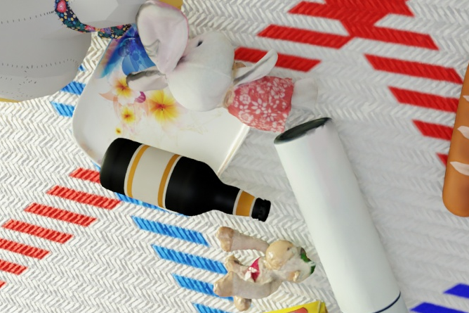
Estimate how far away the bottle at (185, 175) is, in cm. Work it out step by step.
Endpoints: (103, 161), (269, 211)
True size ≈ 18.5 cm
Apparent size = √((269 - 103)² + (211 - 161)²) = 173 px
Focal length ≈ 640 px
Depth = focal length × true size / apparent size = 640 × 18.5 / 173 = 68.4 cm
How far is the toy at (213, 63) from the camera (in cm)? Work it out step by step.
Endpoints: (138, 36), (315, 101)
True size ≈ 18.6 cm
Apparent size = √((315 - 138)² + (101 - 36)²) = 189 px
Depth = focal length × true size / apparent size = 640 × 18.6 / 189 = 63.0 cm
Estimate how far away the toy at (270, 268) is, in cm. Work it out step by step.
Endpoints: (224, 266), (315, 266)
True size ≈ 9.6 cm
Apparent size = 315 - 224 = 91 px
Depth = focal length × true size / apparent size = 640 × 9.6 / 91 = 67.5 cm
